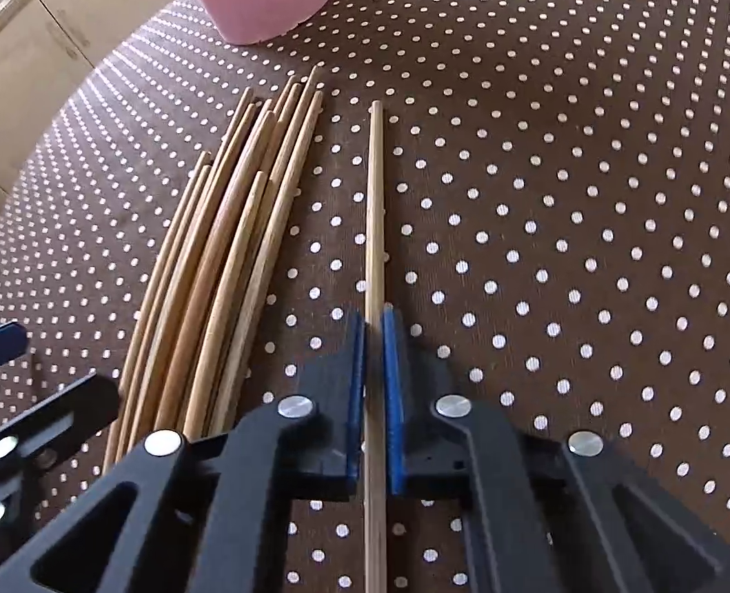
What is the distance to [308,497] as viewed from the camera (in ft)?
0.24

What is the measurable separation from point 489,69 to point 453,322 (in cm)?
9.9

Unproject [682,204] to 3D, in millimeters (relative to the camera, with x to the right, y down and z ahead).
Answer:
(99, -24, 103)

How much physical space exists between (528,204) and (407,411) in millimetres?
74

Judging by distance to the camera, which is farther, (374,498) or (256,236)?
(256,236)

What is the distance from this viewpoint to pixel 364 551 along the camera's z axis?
100 mm

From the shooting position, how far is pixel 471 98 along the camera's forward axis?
0.454 feet

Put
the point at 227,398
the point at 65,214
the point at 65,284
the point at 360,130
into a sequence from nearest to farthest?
the point at 227,398
the point at 360,130
the point at 65,284
the point at 65,214

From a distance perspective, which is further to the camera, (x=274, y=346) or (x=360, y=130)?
(x=360, y=130)

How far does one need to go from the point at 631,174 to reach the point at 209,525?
0.14 meters

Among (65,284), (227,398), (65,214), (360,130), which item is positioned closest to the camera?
(227,398)

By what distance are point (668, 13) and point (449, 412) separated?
199 mm

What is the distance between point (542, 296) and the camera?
0.359ft

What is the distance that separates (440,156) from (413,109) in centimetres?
2.5

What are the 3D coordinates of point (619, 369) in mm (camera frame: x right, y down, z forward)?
(66, 22, 96)

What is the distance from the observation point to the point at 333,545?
102 millimetres

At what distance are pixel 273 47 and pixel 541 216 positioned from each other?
0.16 meters

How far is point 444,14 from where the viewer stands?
16.1 centimetres

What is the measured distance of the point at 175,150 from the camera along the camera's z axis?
0.18 meters

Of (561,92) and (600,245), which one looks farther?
(561,92)

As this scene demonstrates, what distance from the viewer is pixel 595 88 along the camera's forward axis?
0.12m

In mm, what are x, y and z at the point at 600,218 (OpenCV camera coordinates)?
(70, -20, 110)

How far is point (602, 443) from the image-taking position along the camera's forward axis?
68mm
